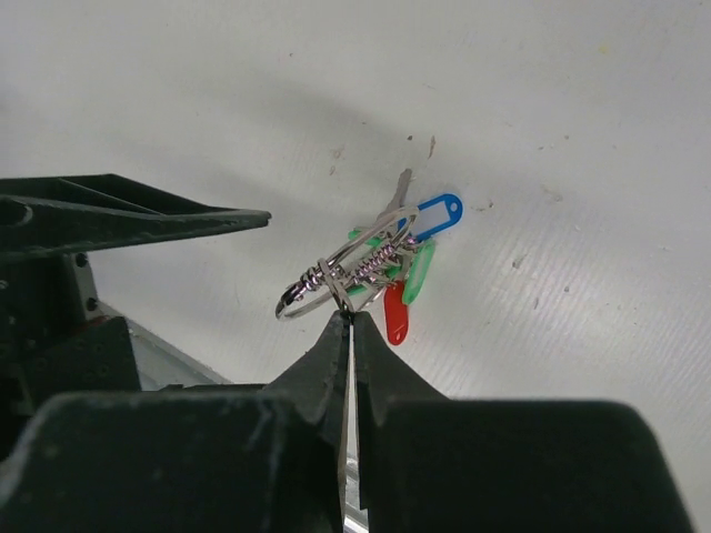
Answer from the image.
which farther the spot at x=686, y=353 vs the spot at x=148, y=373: The spot at x=148, y=373.
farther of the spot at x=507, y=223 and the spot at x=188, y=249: The spot at x=188, y=249.
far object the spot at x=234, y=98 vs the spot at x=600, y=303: The spot at x=234, y=98.
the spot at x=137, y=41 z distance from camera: 13.8 inches.
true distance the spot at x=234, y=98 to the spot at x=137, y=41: 4.1 inches.
